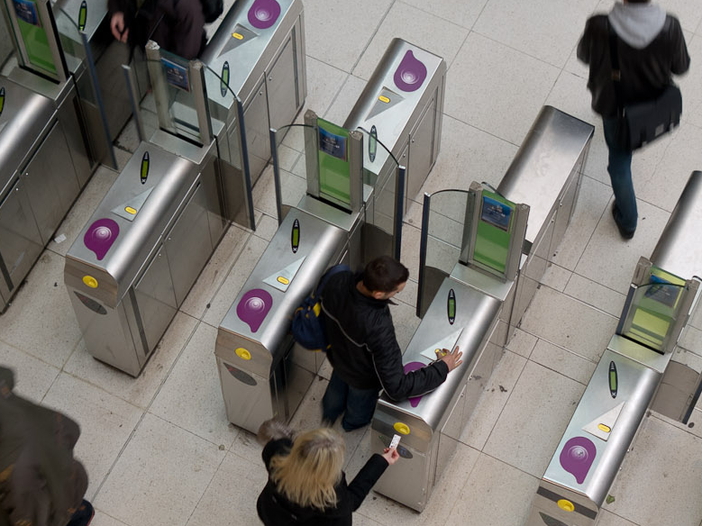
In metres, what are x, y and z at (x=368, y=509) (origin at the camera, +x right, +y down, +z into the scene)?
(0.08, 1.13, 5.91)

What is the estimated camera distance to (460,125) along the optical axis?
7004 mm

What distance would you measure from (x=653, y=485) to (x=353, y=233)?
1.82m

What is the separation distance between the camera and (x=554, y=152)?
5959mm

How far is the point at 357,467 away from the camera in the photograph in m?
6.02

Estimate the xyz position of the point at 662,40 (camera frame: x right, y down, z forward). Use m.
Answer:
(1.36, -0.97, 5.66)

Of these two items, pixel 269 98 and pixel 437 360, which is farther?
pixel 269 98

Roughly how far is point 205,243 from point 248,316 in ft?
3.68

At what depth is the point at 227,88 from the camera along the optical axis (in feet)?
19.1

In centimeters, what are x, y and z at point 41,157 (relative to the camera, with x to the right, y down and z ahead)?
(-145, -49, 615)

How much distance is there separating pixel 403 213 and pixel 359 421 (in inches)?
41.4

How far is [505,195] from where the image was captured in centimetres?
577

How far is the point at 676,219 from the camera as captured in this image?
5.79 meters

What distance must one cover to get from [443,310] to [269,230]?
1.48 m

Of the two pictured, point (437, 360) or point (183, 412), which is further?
point (183, 412)

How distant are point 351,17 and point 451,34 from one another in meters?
0.58

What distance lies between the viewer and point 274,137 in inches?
228

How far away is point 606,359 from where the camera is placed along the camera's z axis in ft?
17.6

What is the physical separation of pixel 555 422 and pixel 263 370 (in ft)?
5.00

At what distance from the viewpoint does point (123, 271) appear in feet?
18.3
